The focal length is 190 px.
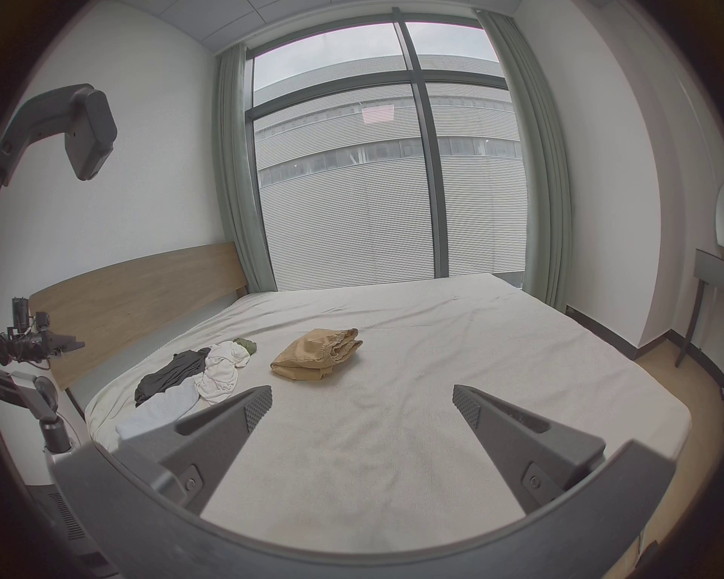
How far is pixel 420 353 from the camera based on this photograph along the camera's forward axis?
0.574 metres

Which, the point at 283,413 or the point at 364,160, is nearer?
the point at 283,413

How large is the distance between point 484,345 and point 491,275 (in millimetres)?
922

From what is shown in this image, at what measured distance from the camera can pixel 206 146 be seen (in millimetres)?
1095

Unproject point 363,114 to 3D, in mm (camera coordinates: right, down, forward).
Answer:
(13, -1359, 1194)

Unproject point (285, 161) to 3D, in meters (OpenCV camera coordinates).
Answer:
(-0.622, -1.053, 1.358)

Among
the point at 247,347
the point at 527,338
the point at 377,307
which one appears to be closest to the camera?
the point at 527,338

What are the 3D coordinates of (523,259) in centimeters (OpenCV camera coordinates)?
(128.3, -24.7, 126.6)

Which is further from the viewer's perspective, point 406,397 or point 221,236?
point 221,236

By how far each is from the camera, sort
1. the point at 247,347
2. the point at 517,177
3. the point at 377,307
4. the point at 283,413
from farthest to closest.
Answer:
the point at 517,177, the point at 377,307, the point at 247,347, the point at 283,413

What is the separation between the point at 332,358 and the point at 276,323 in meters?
0.518

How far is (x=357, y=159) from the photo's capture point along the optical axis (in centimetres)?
130.6

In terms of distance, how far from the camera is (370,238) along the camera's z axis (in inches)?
57.58

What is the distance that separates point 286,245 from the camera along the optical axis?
1550 mm

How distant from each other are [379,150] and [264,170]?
3.159 feet

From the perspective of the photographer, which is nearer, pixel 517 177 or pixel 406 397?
pixel 406 397

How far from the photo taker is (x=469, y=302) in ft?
2.845

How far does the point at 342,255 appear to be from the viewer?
1.520 meters

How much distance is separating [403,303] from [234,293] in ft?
4.507

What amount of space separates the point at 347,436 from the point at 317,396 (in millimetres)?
146

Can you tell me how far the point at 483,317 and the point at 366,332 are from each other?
1.588 ft

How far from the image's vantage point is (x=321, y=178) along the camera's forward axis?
4.505 ft

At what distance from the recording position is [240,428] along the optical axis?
0.204 ft
